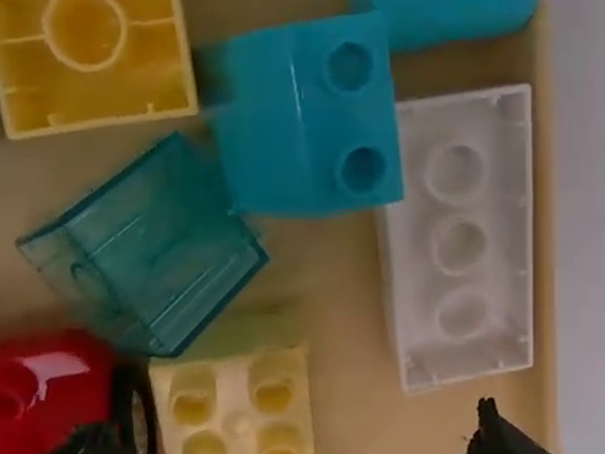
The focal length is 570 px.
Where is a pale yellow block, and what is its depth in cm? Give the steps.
Position in the image: (235, 396)
Edge pixels: (160, 423), (309, 399)
Apparent size = √((309 - 160)² + (423 - 399)²) = 151 px
Actual size ≈ 3.2 cm
Distance from the camera = focal length × actual size / apparent size = 570 × 3.2 / 151 = 12.1 cm
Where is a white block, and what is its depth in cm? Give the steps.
Position in the image: (457, 241)
Edge pixels: (454, 95), (457, 381)
Apparent size = √((457 - 454)² + (381 - 95)²) = 286 px
Actual size ≈ 6.5 cm
Distance from the camera = focal length × actual size / apparent size = 570 × 6.5 / 286 = 13.0 cm
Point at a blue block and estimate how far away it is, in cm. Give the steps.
Position in the image: (151, 253)
Edge pixels: (103, 185), (201, 328)
Apparent size = √((201 - 103)² + (328 - 185)²) = 173 px
Actual size ≈ 3.2 cm
Distance from the camera = focal length × actual size / apparent size = 570 × 3.2 / 173 = 10.5 cm
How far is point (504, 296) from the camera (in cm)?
12.8
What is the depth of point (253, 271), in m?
0.116
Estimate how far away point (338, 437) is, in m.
0.144
